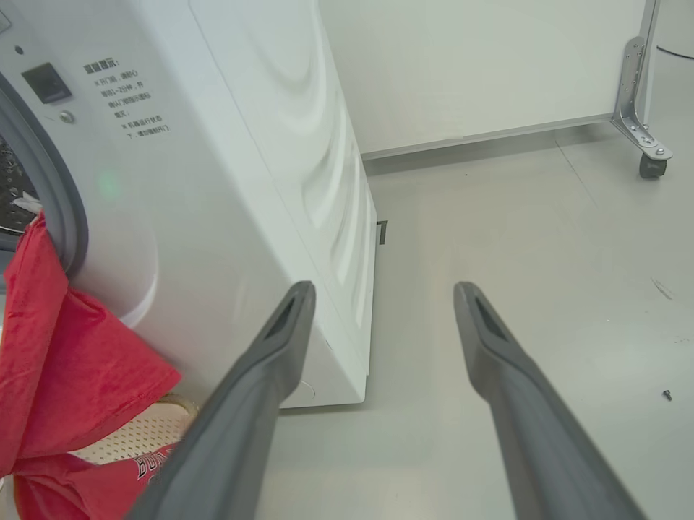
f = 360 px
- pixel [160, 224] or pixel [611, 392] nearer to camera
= pixel [160, 224]
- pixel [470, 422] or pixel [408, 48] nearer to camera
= pixel [470, 422]
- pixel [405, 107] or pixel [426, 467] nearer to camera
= pixel [426, 467]
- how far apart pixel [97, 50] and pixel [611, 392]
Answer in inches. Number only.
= 22.8
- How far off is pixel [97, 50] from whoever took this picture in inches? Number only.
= 7.3
